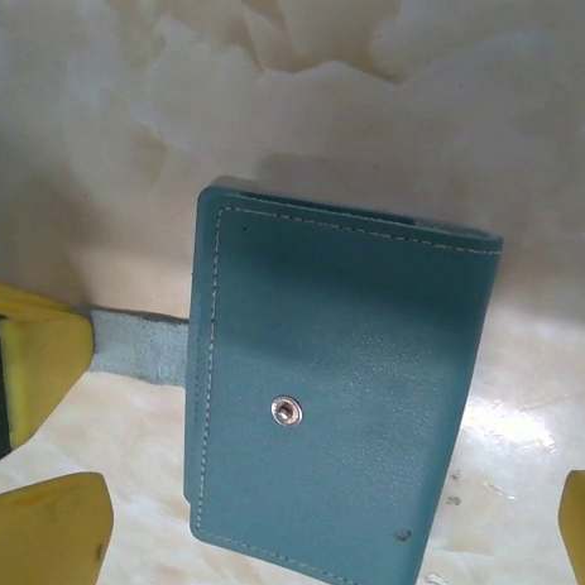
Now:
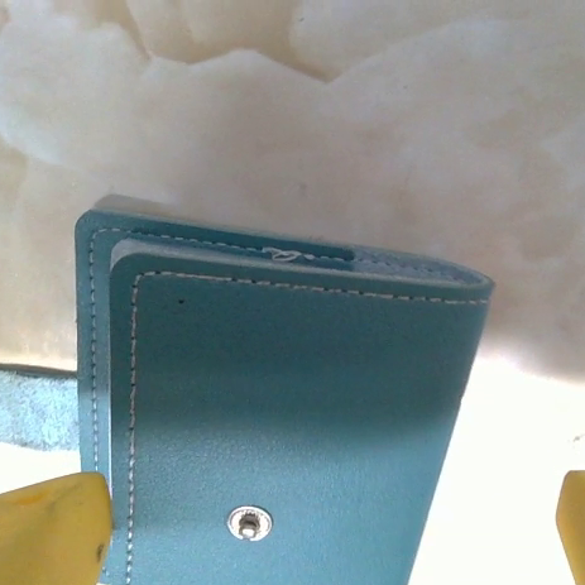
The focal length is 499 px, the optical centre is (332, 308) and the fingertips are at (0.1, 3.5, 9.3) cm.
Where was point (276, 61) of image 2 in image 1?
[357, 69]
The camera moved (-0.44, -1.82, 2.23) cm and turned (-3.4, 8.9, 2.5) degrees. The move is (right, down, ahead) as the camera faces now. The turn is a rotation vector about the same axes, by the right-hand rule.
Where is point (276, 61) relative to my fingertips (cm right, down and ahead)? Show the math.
In image 1: (357, 69)
Lens distortion: small
With the camera's turn undone = (357, 69) rotated by (3.4, -8.9, -2.5) degrees = (267, 31)
Shift in y = 31 − 61 = -30 px
Pixels from centre = 31 − 308 = -277 px
Depth = (focal length × move down − pixels from centre × move ahead) / shift = (499 × (-1.82) − (-277) × 2.23) / (-30) = (-908.18 − (-617.71)) / (-30) = -290.47 / (-30) = 9.7 cm
Right of the camera = (x − centre x) × depth / focal length = (276 − 332) × 9.7 / 499 = -1.1 cm
Down from the camera = (y − centre y) × depth / focal length = (61 − 308) × 9.7 / 499 = -4.8 cm
Offset = (right, down, depth) − fingertips = (-1.1, -4.8, 9.7) − (0.1, 3.5, 9.3) = (-1.2, -8.3, 0.4) cm
Would the fingertips close on that exact spot? no
